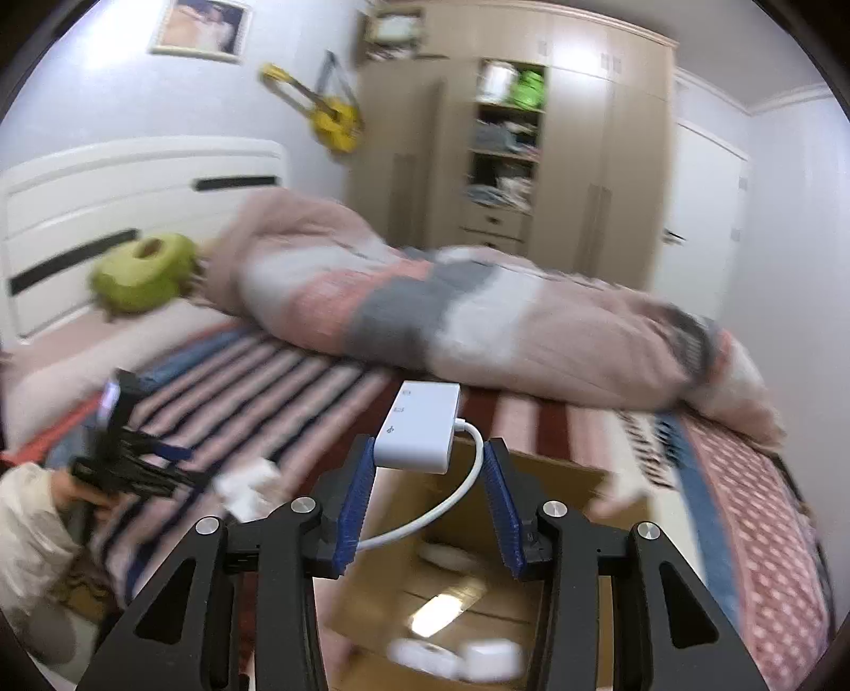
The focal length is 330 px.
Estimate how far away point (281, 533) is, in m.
0.07
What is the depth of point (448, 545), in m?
0.31
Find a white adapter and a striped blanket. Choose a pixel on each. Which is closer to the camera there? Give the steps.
White adapter: at (414, 437), depth ≈ 11.4 cm
Striped blanket: at (237, 397), depth ≈ 52.5 cm
Comparison: 11.4 < 52.5
Closer: white adapter
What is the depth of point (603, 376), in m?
0.57
